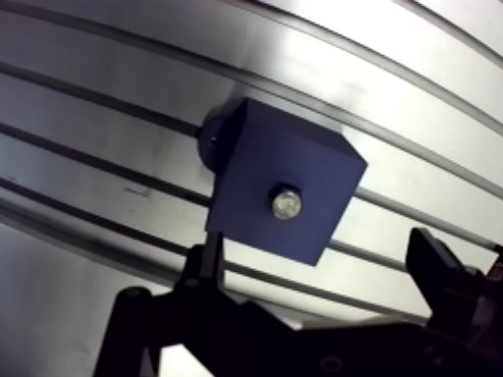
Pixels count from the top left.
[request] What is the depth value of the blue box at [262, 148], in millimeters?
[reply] 213
